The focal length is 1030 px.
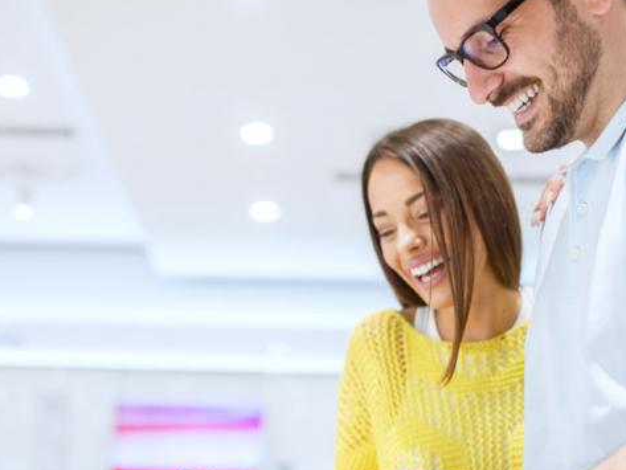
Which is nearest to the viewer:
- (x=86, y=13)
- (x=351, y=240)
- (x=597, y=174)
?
(x=597, y=174)

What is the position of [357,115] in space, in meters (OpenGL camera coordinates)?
(0.19, 0.51, -4.39)

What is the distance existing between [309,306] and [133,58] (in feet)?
10.00

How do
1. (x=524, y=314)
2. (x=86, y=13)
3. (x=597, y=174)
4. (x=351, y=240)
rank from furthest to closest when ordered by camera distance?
(x=351, y=240) → (x=86, y=13) → (x=524, y=314) → (x=597, y=174)

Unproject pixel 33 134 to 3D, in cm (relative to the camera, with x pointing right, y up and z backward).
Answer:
(-140, 50, -515)

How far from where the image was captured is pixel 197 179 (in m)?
5.13

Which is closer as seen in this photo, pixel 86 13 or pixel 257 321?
pixel 86 13

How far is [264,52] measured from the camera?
3.82 m

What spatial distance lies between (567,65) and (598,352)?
307mm

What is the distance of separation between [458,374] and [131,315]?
5212 mm

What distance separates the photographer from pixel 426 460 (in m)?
1.55

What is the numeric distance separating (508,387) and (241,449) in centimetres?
502

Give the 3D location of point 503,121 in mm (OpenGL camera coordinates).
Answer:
(802, 479, -4347)

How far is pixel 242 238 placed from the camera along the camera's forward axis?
6.16 m

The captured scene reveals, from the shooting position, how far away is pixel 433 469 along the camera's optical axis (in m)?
1.55

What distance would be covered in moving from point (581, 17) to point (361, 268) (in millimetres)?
5368

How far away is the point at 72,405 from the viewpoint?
21.3 feet

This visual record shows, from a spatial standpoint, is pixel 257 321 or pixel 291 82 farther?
pixel 257 321

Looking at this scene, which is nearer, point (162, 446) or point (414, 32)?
point (414, 32)

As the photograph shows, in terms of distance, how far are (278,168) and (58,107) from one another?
1075 millimetres

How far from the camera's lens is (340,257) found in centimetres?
635

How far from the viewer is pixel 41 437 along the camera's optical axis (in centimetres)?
646

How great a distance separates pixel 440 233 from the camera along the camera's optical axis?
1.62 metres
